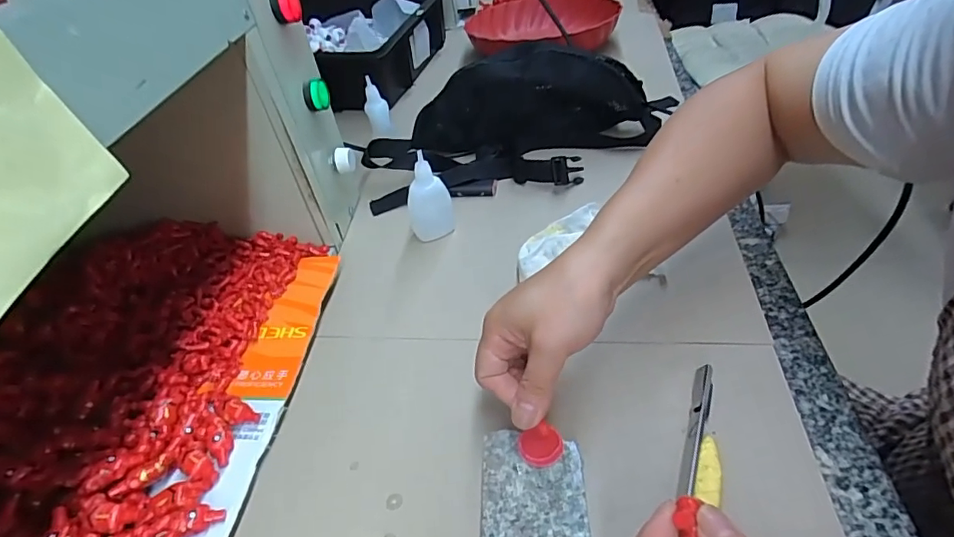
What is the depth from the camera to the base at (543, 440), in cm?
31.8
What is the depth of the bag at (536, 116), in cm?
59.4
